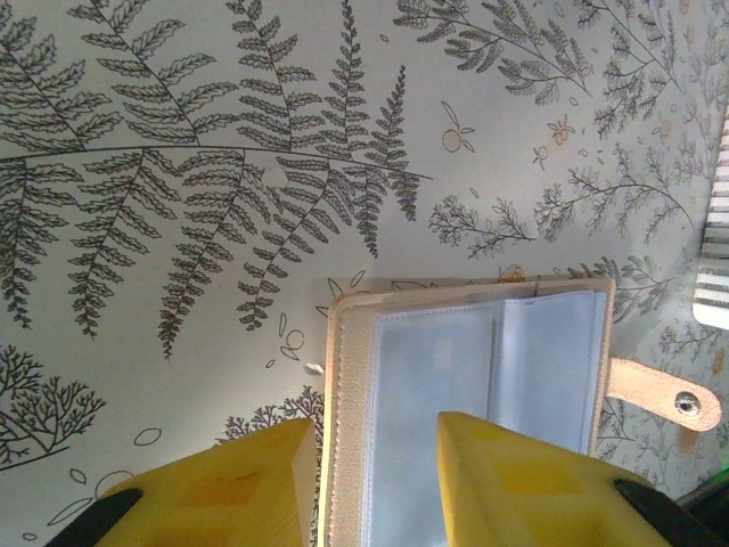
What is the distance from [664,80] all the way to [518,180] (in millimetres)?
129

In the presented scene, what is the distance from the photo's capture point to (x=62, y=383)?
10.1cm

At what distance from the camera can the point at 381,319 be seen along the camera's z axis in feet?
0.450

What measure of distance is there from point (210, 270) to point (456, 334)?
0.086m

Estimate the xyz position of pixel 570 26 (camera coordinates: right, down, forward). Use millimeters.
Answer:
(85, -105, 186)

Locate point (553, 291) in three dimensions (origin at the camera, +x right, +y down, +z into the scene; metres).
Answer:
(0.082, 0.008, 0.197)

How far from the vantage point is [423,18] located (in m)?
0.144

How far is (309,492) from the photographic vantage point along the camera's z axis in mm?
87

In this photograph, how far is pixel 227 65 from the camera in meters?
0.112

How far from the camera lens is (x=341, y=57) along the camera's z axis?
0.130 m

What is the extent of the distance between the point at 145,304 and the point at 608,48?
0.725ft

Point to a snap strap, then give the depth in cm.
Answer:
(684,401), 20.8 cm

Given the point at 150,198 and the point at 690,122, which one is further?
the point at 690,122

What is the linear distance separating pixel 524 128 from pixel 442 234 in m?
0.060

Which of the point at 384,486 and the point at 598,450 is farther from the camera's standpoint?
the point at 598,450

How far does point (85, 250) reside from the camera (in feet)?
0.330

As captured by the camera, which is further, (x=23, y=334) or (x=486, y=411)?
(x=486, y=411)

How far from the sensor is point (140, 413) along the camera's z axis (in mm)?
111
